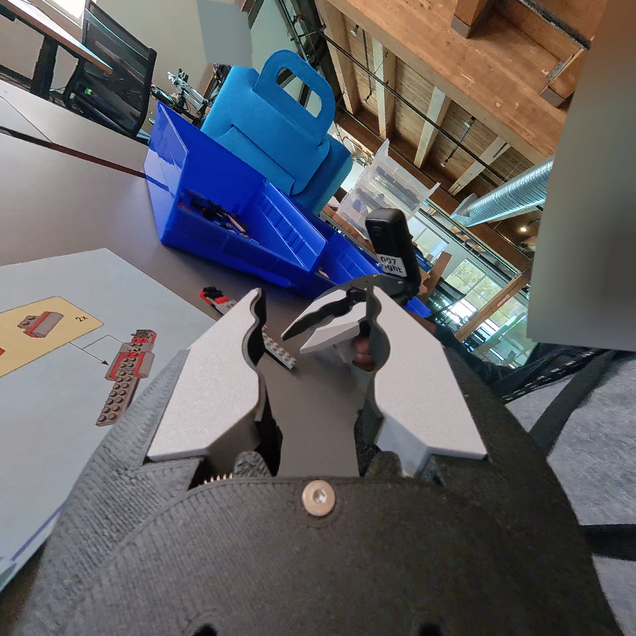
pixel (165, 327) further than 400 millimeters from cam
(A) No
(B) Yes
A
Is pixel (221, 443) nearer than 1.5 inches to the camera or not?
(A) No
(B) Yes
A
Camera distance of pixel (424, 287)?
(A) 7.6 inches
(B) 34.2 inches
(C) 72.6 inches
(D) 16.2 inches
C
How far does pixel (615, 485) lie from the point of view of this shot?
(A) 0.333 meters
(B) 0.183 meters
B
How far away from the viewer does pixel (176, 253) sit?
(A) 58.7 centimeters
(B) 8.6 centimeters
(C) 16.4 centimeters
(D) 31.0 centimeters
D
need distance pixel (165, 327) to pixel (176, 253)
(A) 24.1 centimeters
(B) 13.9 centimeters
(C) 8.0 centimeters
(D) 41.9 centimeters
B
